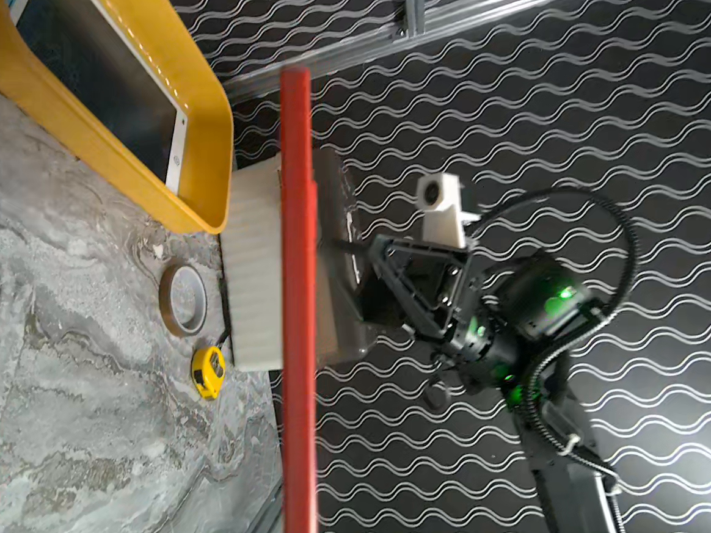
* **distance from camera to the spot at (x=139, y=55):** 47.6 centimeters
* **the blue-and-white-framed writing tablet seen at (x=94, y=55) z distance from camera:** 39.8 centimeters
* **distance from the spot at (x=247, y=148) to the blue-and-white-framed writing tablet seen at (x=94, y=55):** 40.3 centimeters
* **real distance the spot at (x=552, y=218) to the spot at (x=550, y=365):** 41.0 centimeters
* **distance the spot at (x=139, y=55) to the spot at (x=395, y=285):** 42.1 centimeters
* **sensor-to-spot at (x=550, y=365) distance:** 40.5 centimeters
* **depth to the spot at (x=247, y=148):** 79.6 centimeters
